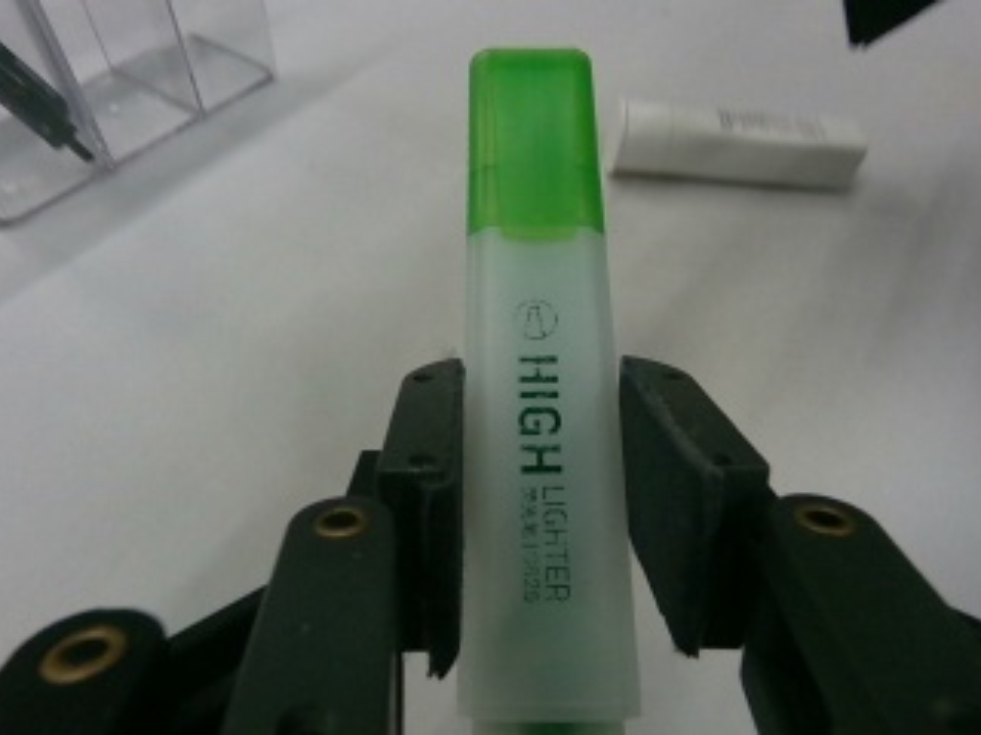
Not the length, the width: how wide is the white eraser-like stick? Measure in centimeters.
2.4

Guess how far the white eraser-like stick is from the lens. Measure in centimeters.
22.7

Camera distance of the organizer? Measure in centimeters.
21.3

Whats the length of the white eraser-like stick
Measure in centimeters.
8.5

